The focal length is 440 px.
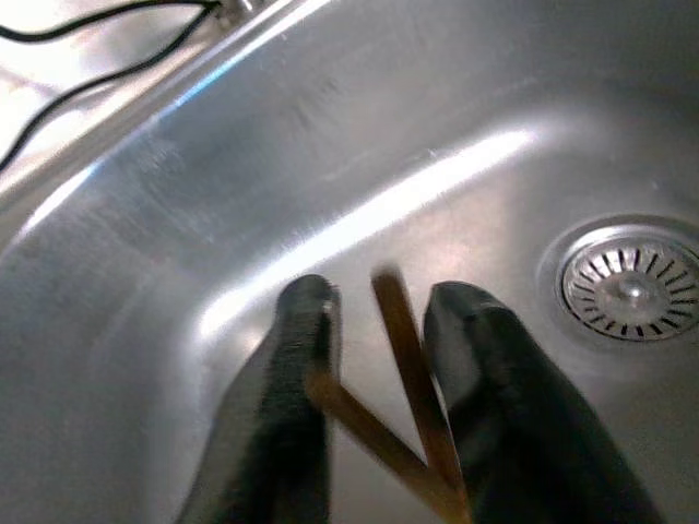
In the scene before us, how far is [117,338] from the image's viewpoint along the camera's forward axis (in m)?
0.329

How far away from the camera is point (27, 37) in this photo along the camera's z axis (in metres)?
0.316

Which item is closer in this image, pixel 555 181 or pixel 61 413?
pixel 61 413

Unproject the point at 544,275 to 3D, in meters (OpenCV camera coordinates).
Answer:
(0.138, 0.013, 0.312)

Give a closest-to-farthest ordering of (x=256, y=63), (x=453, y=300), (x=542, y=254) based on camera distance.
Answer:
1. (x=453, y=300)
2. (x=256, y=63)
3. (x=542, y=254)

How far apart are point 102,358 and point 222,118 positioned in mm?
194

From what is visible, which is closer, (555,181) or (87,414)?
(87,414)

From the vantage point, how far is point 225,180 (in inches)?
12.73

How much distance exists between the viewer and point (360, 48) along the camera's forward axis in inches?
11.61

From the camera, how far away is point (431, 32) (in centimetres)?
29.6

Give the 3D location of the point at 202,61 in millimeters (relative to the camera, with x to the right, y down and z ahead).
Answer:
(-97, -128, 285)

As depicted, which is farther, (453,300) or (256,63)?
(256,63)

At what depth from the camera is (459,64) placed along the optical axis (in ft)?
1.033

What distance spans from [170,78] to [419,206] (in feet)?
0.695

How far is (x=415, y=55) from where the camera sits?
12.05 inches

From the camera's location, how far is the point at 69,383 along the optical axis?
0.296 metres

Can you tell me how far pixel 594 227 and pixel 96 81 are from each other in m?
0.384

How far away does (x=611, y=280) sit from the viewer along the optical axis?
0.987ft

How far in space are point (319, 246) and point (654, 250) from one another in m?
0.249

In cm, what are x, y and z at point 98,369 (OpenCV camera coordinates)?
(-18.3, 8.1, 31.5)

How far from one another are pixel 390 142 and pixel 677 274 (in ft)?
0.722

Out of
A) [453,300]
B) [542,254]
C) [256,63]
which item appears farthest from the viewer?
[542,254]

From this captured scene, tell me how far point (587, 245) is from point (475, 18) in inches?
6.88
